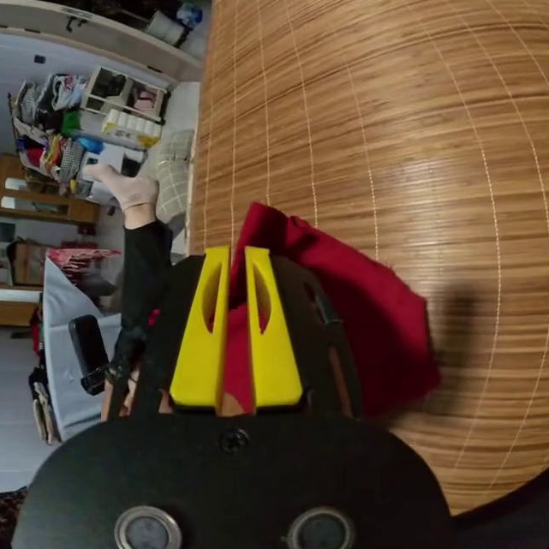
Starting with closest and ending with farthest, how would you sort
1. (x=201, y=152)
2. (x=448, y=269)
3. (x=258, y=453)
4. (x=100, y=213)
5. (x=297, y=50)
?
(x=258, y=453) → (x=448, y=269) → (x=297, y=50) → (x=201, y=152) → (x=100, y=213)

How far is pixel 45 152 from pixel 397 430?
9.741ft

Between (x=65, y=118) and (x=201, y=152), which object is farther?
(x=65, y=118)

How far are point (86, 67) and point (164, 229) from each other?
2.31 m

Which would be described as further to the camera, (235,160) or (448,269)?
(235,160)

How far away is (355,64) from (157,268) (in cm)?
56.7

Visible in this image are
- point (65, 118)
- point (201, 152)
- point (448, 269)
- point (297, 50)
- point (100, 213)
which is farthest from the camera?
point (100, 213)

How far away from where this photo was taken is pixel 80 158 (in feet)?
5.45

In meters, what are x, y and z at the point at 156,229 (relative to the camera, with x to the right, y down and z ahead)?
(-0.320, -0.120, 0.590)

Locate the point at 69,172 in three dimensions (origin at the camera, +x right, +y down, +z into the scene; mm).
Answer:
(-1990, -997, 1658)

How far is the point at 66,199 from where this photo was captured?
9.747ft

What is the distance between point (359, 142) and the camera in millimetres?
248

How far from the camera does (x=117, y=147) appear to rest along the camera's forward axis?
189.5 cm

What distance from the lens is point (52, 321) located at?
2.575 ft

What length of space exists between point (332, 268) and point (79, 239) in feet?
16.03

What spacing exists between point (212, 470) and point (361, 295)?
223 millimetres

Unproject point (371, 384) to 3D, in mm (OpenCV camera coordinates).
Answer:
(104, 115, 230)

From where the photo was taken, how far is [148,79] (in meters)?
1.64

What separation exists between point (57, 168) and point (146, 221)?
2155 millimetres

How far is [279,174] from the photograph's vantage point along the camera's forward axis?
1.042 ft

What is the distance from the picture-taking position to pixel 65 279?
0.96 meters

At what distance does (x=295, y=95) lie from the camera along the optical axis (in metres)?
0.30

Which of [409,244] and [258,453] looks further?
[409,244]
